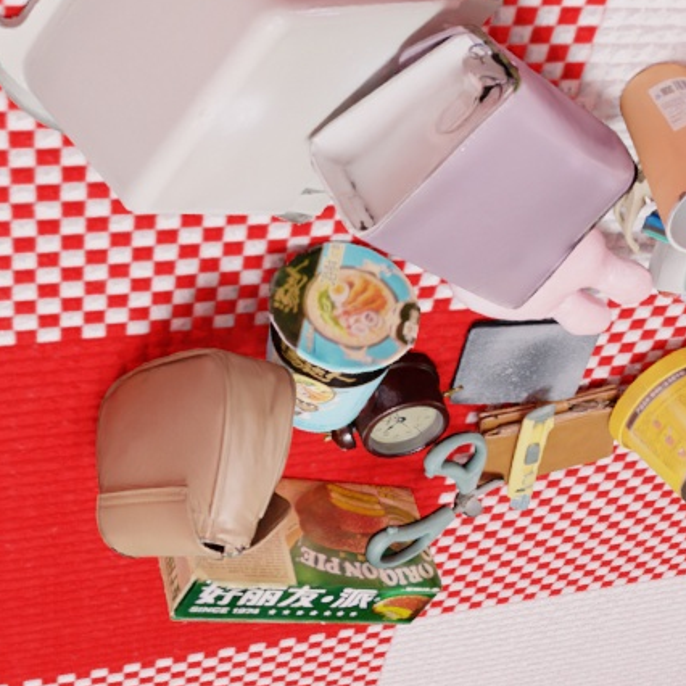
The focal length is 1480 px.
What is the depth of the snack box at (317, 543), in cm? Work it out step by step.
Edge pixels: (161, 567), (439, 569)
True size ≈ 23.9 cm
Size in the image = √((439 − 161)² + (569 − 567)²) = 278 px
Distance from the camera = focal length × true size / size in the image = 1480 × 23.9 / 278 = 127.2 cm
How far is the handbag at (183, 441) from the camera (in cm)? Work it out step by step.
Edge pixels: (196, 348), (194, 556)
True size ≈ 15.0 cm
Size in the image = √((196 − 194)² + (556 − 348)²) = 208 px
Distance from the camera = focal length × true size / size in the image = 1480 × 15.0 / 208 = 106.7 cm
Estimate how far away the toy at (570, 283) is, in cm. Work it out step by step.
Edge pixels: (450, 288), (652, 292)
True size ≈ 15.5 cm
Size in the image = √((652 − 450)² + (292 − 288)²) = 202 px
Distance from the camera = focal length × true size / size in the image = 1480 × 15.5 / 202 = 113.6 cm
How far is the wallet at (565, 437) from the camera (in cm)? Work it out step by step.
Edge pixels: (474, 423), (621, 392)
True size ≈ 13.5 cm
Size in the image = √((621 − 474)² + (423 − 392)²) = 150 px
Distance from the camera = focal length × true size / size in the image = 1480 × 13.5 / 150 = 133.2 cm
